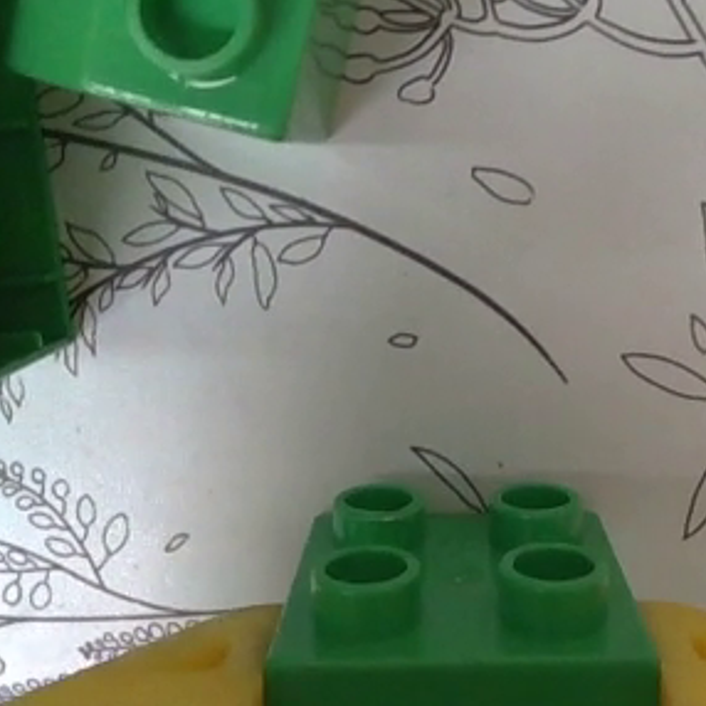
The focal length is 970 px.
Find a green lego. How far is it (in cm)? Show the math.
Pixel: (465, 662)
Endpoints: (265, 681), (657, 681)
Span in pixels = 657 - 265 = 392 px
Real span ~ 3.1 cm
Distance from the camera = focal length * real span / span in pixels = 970 * 3.1 / 392 = 7.7 cm
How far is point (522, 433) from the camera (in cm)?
10.6
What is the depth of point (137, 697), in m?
0.073
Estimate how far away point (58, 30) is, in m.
0.071
